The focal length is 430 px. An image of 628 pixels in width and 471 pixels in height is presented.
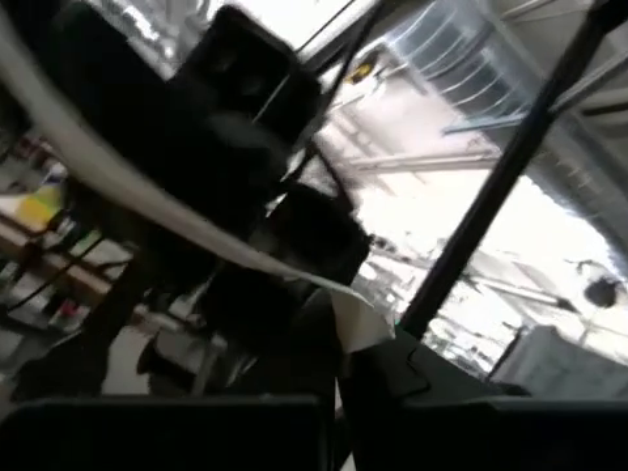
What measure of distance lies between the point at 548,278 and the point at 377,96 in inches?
85.01

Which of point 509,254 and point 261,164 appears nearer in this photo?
point 261,164

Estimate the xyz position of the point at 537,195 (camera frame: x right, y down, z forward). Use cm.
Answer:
(160.1, -28.7, 311.8)

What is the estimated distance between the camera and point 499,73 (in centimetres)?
230.9

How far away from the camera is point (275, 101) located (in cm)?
19.0

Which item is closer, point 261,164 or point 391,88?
point 261,164

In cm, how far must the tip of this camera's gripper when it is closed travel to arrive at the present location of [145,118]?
7.1

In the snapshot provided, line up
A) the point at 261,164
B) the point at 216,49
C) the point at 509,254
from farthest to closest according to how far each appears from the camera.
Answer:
the point at 509,254 > the point at 216,49 > the point at 261,164

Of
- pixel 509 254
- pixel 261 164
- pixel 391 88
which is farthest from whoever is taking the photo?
pixel 509 254

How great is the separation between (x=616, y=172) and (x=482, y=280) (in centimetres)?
175.1

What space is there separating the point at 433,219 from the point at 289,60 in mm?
4199

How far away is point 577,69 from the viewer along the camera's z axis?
69.4 centimetres

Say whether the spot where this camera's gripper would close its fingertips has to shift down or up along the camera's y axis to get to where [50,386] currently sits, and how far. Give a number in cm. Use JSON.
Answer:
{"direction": "down", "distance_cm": 14.8}

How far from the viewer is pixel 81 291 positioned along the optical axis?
4.451 ft

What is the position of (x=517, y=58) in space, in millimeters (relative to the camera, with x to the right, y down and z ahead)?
(1070, -935, 2280)

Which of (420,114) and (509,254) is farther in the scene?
(509,254)

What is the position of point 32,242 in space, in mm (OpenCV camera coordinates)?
(-939, 24, 1355)

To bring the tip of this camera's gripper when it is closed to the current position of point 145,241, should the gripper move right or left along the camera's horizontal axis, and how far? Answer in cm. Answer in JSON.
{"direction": "left", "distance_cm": 5.8}

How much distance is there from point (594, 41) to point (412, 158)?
3.311 m

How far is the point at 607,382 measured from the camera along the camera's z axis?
181.7cm

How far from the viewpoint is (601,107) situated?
2.570 m

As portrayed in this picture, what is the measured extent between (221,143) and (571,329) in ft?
14.060

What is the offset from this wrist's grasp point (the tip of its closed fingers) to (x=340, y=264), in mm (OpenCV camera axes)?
(5, -9, 45)

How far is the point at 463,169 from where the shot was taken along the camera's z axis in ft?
11.681

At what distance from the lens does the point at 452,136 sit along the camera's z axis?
11.206ft

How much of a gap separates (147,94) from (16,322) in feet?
8.596

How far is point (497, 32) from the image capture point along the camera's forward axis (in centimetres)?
224.1
